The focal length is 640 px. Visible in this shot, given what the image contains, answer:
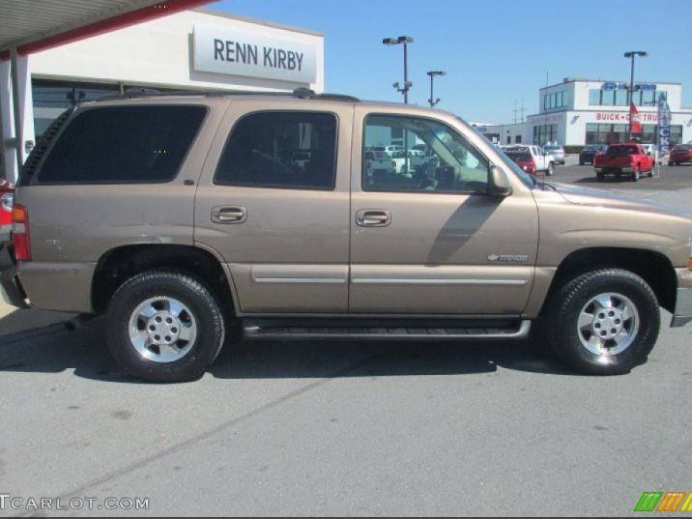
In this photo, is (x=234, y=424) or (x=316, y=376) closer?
(x=234, y=424)

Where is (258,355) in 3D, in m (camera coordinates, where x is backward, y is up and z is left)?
(-5.27, -0.79, 0.72)

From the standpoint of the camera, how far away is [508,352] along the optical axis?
5.31 metres

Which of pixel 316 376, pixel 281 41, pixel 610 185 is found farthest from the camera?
pixel 610 185

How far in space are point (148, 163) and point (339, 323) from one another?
5.85 ft

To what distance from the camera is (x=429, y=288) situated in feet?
14.7

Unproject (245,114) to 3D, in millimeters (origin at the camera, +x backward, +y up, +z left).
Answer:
(-4565, 1044, 720)

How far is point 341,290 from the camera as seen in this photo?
4.50m

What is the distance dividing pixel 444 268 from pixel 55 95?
12.4 m

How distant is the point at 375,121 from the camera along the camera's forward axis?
4590 mm

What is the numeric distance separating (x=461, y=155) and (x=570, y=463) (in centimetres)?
221

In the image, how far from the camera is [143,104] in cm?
461

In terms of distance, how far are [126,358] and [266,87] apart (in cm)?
1391

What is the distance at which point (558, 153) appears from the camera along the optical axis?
5207cm

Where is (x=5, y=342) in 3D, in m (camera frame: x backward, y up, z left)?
(-5.56, -0.72, 2.96)

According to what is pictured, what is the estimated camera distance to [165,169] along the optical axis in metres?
4.50

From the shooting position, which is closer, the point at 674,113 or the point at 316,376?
the point at 316,376

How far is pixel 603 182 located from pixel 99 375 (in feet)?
102

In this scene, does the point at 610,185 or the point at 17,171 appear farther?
the point at 610,185

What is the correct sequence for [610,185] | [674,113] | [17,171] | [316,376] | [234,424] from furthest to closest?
[674,113]
[610,185]
[17,171]
[316,376]
[234,424]

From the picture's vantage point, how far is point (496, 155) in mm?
4573

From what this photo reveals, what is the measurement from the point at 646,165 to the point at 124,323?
33.0m

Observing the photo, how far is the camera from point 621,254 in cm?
475
